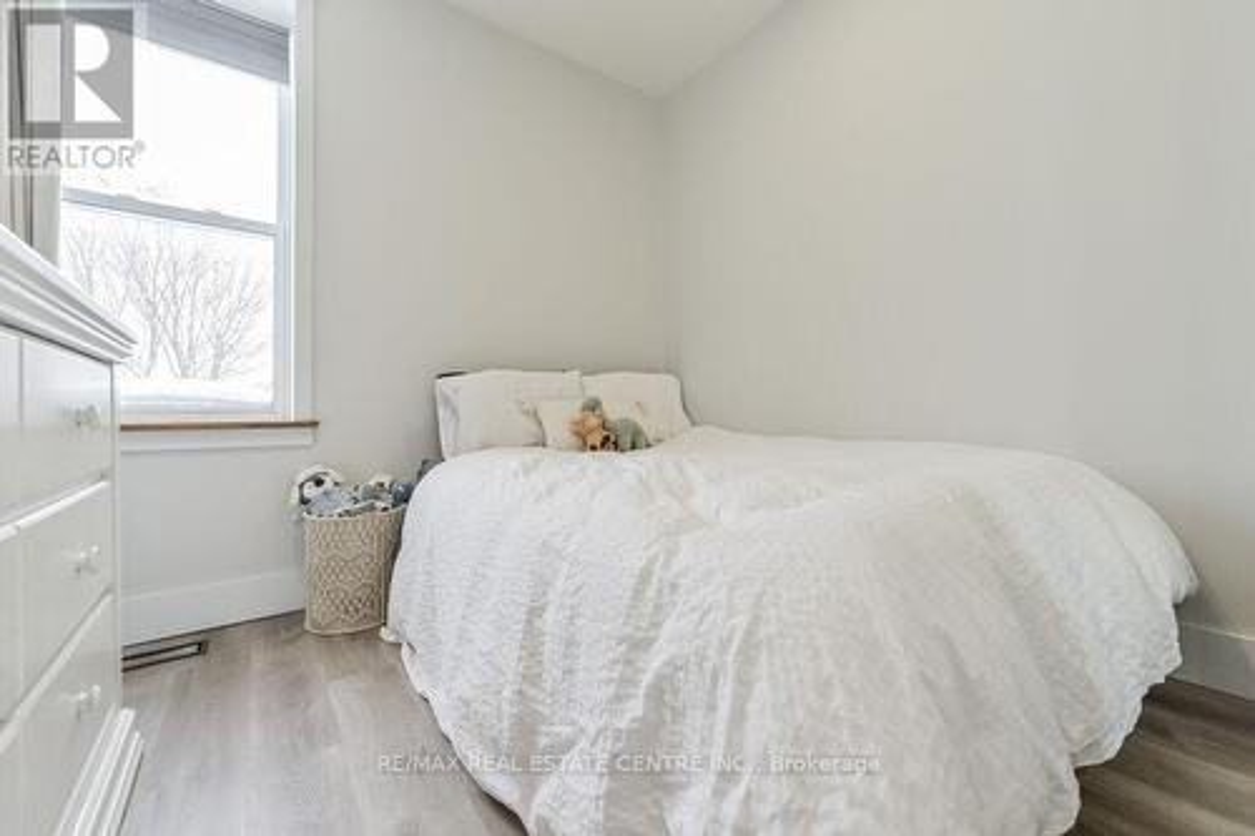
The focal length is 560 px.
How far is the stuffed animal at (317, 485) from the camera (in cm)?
200.0
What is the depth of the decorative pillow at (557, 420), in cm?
215.2
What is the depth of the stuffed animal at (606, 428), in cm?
212.1
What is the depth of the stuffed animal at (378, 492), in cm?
207.2
